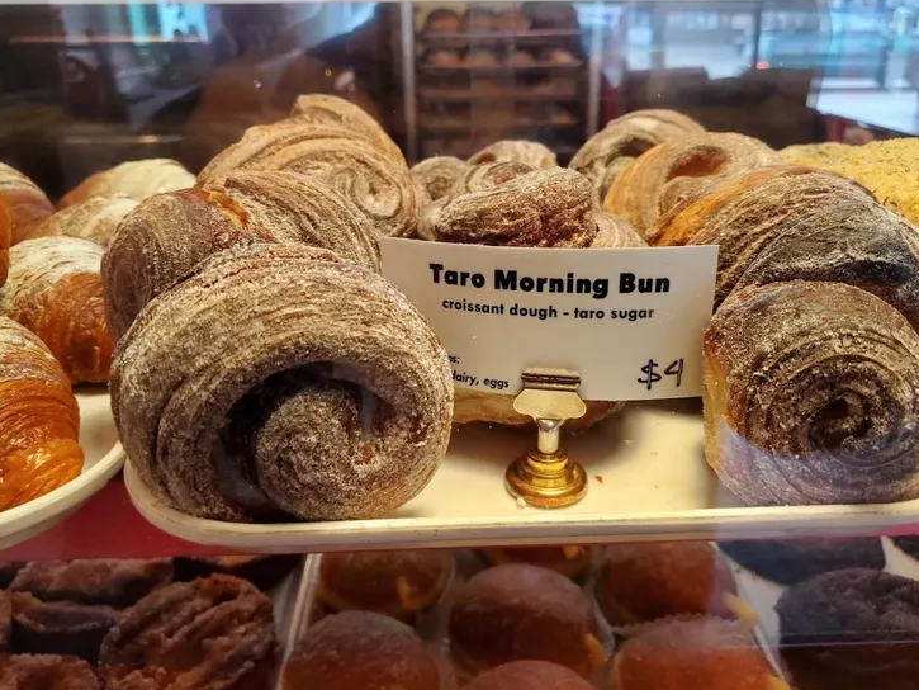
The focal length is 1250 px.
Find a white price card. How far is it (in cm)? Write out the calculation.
Pixel: (564, 313)
Edges: (387, 278), (704, 329)
Apparent size = √((704 - 387)² + (329 - 278)²) = 321 px
Physical size ≈ 9.8 cm
Depth = focal length × physical size / apparent size = 1250 × 9.8 / 321 = 38.2 cm
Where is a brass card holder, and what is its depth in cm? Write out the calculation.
Pixel: (548, 453)
Edges: (545, 506), (550, 369)
Apparent size = √((550 - 545)² + (506 - 369)²) = 137 px
Physical size ≈ 4.3 cm
Depth = focal length × physical size / apparent size = 1250 × 4.3 / 137 = 39.2 cm
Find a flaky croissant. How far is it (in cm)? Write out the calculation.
Pixel: (224, 227)
Edges: (103, 263), (351, 204)
Apparent size = √((351 - 103)² + (263 - 204)²) = 255 px
Physical size ≈ 8.1 cm
Depth = focal length × physical size / apparent size = 1250 × 8.1 / 255 = 39.7 cm
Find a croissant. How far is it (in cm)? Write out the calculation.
Pixel: (283, 388)
Edges: (110, 378), (450, 398)
Apparent size = √((450 - 110)² + (398 - 378)²) = 341 px
Physical size ≈ 9.4 cm
Depth = focal length × physical size / apparent size = 1250 × 9.4 / 341 = 34.5 cm
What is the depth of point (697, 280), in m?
0.381
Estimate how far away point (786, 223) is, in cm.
38.7
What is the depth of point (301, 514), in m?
0.351
